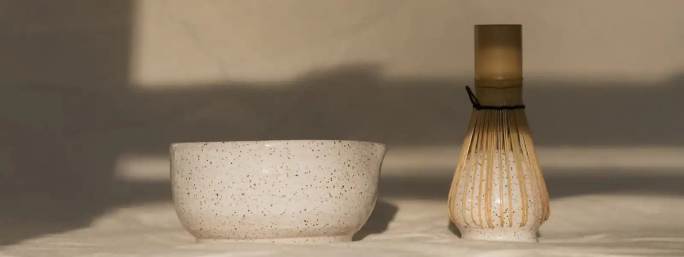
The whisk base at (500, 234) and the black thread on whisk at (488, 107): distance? 72 mm
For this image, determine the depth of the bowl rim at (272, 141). 820 mm
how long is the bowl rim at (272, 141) 119 mm
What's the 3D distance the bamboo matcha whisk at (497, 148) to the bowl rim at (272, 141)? 131 mm
